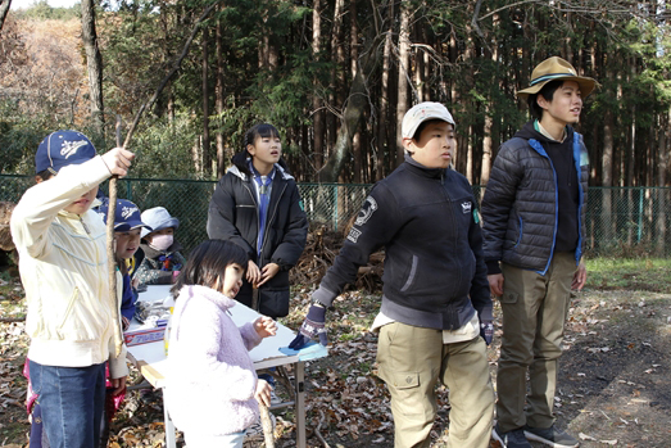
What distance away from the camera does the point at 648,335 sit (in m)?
6.62

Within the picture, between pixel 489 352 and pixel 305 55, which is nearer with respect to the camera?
pixel 489 352

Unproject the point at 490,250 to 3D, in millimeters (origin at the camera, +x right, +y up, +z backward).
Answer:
(982, -170, -3800)

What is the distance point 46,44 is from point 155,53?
26.1m

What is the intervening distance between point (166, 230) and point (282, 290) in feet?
3.68

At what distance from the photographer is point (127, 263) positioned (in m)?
3.91

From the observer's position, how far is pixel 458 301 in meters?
3.02

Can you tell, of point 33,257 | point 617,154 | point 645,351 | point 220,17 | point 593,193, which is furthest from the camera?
point 617,154

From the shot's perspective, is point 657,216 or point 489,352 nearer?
point 489,352

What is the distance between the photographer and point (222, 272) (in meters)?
2.62

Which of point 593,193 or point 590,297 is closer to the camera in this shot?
point 590,297

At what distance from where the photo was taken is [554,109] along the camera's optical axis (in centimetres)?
375

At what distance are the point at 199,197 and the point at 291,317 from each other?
15.2 feet

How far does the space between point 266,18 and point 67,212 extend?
13.8 metres

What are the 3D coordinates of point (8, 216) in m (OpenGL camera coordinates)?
(-5.64, 0.13, -10.28)

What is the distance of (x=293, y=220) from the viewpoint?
449 centimetres

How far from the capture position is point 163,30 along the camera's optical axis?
2035 cm

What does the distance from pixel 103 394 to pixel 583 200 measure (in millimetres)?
3088

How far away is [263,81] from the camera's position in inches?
614

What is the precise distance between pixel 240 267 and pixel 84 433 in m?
0.99

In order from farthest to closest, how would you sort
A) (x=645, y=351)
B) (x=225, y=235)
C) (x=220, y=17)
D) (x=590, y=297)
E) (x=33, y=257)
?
1. (x=220, y=17)
2. (x=590, y=297)
3. (x=645, y=351)
4. (x=225, y=235)
5. (x=33, y=257)

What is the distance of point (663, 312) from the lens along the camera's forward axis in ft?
25.1

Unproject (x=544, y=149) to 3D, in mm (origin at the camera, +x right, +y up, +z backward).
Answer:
(1314, 468, -3781)
